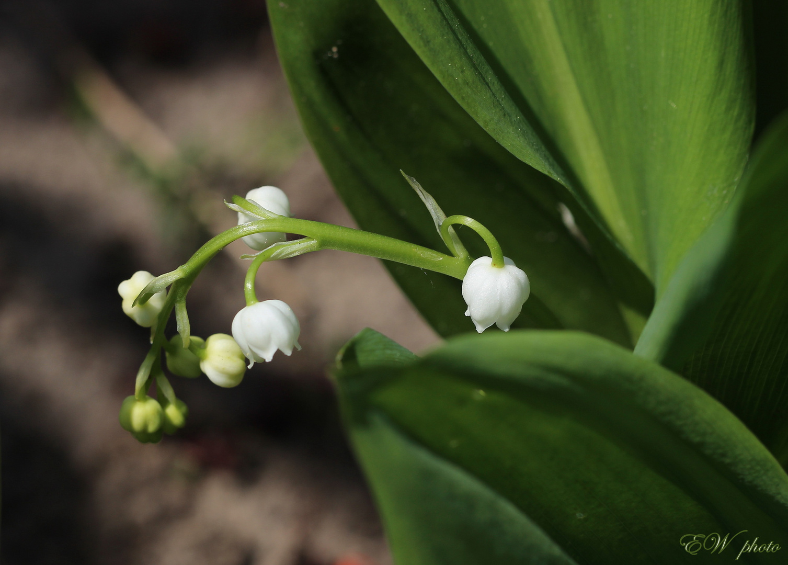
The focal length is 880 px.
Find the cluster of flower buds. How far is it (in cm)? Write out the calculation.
Location: (278, 317)
Edge pixels: (152, 339), (492, 239)
Size in pixels = √((492 − 152)² + (339 − 239)²) = 354 px
Physical size ≈ 3.5 cm
Depth = focal length × physical size ÷ size in pixels = 880 × 3.5 ÷ 354 = 8.7 cm
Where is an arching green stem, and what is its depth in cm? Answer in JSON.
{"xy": [273, 256], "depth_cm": 8.6}
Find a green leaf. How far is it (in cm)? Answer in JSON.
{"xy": [372, 352], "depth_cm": 7.8}
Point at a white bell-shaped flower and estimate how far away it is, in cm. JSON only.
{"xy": [494, 293], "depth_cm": 8.4}
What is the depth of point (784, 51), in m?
0.10
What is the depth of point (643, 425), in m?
0.07
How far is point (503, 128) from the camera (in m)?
0.09
